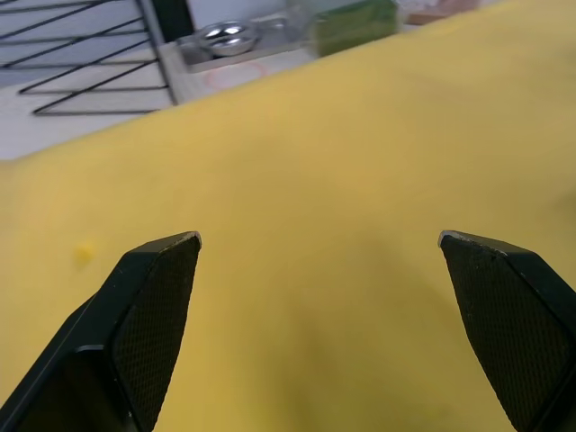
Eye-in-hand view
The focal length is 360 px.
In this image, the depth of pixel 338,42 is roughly 18.0 in.
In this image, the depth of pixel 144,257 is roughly 2.9 in.
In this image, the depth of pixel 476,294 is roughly 3.3 in.
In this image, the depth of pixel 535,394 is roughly 2.5 in.
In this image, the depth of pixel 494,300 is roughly 3.0 in.
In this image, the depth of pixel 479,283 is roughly 3.2 in.
